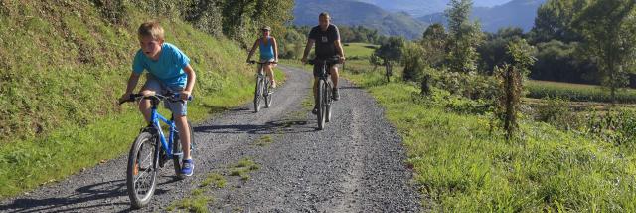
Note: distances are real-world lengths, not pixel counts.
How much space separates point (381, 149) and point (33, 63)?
7110 millimetres

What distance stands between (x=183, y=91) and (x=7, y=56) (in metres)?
5.49

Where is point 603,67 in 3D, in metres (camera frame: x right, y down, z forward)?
(34.57, -4.75, 55.66)

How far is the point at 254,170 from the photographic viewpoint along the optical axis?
22.0 ft

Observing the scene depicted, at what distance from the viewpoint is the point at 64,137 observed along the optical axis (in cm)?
802

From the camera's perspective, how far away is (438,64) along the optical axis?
5284 centimetres

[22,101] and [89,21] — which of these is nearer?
[22,101]

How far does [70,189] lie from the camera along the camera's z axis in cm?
576

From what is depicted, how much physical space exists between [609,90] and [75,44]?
62.1 m

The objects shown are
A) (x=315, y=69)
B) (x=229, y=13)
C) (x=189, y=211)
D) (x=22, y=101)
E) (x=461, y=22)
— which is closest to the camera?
(x=189, y=211)

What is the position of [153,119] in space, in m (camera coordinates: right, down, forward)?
(-1.90, 0.15, 5.31)

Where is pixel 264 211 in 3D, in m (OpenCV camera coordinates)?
(-0.58, 1.15, 5.05)

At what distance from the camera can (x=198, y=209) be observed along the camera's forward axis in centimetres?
499

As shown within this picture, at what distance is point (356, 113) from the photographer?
12695 mm

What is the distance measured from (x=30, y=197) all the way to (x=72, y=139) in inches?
108

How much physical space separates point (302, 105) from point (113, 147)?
23.6 feet

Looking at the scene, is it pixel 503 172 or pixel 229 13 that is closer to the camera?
pixel 503 172

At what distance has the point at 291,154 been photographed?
7.69 meters

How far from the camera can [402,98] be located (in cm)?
1686

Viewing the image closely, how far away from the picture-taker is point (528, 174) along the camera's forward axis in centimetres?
632

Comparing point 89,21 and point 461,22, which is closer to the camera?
point 89,21

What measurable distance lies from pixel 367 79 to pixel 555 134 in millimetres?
19195

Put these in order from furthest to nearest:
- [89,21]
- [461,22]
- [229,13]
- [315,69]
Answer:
1. [461,22]
2. [229,13]
3. [89,21]
4. [315,69]
